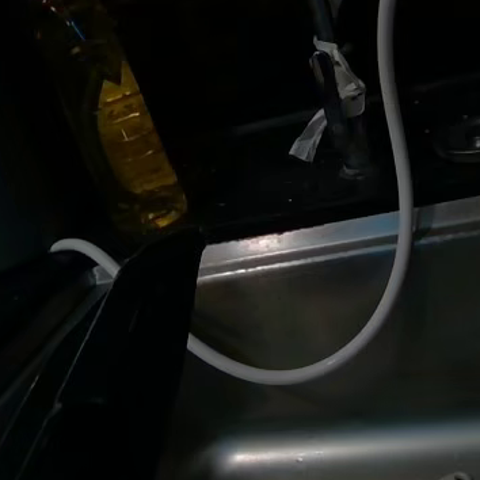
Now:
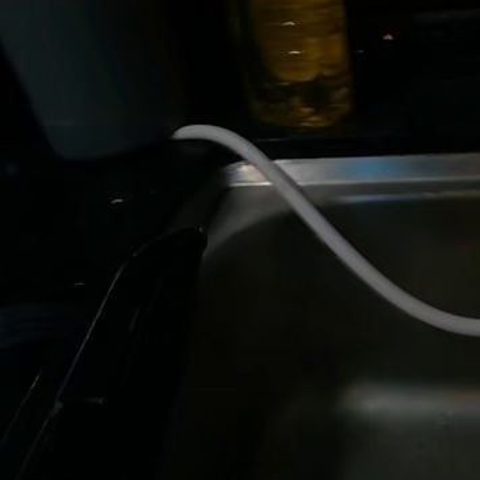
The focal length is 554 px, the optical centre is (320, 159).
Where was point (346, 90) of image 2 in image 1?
[181, 195]
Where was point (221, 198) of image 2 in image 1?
[85, 295]
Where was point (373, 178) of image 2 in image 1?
hidden
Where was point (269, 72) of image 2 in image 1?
[120, 190]
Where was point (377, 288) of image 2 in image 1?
[200, 354]
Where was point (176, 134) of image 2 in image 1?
[52, 248]
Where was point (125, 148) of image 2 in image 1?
[8, 265]
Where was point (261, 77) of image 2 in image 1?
[116, 194]
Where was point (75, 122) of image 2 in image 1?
out of view
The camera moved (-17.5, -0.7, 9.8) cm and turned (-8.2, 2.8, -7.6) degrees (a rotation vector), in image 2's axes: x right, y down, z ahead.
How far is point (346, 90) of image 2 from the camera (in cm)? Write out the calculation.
In image 1: (181, 195)
Lens distortion: small
With the camera's turn undone = (181, 195) rotated by (8.2, -2.8, 7.6) degrees = (153, 95)
Shift in x = 153 - 346 = -193 px
Pixels from centre = 153 - 320 = -167 px
Depth = (focal length * move right - pixels from centre * move ahead) / shift = (554 * (-17.5) - (-167) * 9.8) / (-193) = (-9695 - (-1636.6)) / (-193) = -8058.4 / (-193) = 41.8 cm
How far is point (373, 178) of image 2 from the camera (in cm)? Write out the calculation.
In image 1: hidden, so can't triangulate
Depth by eye ≈ 38.1 cm
